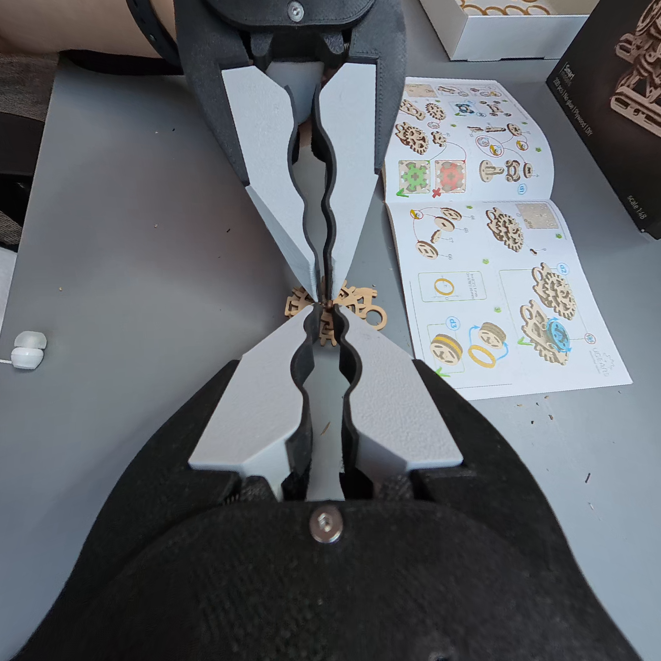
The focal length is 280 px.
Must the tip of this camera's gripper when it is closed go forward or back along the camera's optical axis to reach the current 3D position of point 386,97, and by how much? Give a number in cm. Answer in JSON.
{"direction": "back", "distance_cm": 3.3}

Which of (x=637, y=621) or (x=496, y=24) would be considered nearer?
(x=637, y=621)

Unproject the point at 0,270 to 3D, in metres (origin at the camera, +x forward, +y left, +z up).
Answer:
(0.192, 0.228, 0.042)

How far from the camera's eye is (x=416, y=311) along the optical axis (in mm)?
189

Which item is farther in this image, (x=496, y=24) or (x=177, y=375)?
(x=496, y=24)

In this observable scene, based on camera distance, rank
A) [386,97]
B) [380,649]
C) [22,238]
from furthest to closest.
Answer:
[22,238], [386,97], [380,649]

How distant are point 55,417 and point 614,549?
0.312 m

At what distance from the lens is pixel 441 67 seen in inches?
11.01

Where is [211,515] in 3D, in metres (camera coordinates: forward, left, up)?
(0.051, 0.022, -0.034)

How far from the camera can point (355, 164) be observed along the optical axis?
0.126 m

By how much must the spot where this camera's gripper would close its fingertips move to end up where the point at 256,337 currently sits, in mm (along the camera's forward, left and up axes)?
(22, 45, -17)

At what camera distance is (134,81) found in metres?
0.238

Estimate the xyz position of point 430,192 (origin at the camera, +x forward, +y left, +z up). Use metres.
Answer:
(0.220, -0.079, 0.109)

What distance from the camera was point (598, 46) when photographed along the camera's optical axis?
0.777 ft

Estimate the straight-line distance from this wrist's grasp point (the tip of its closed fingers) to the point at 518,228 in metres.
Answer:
0.174

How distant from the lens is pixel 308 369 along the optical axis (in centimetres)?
11.1

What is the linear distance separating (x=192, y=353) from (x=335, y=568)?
0.151m

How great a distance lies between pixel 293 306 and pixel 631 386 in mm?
228

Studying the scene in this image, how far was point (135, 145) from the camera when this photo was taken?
216 millimetres

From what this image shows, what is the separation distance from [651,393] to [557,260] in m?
0.106

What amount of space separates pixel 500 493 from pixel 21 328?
0.245 m

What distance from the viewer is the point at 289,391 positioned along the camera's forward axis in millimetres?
83

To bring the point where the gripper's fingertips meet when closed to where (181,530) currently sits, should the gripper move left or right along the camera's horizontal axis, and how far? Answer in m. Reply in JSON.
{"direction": "left", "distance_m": 0.025}

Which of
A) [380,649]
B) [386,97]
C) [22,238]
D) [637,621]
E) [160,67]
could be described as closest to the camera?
[380,649]

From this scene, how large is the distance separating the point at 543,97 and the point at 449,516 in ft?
1.309

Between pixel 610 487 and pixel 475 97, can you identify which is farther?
pixel 475 97

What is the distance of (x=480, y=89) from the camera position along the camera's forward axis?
0.269 meters
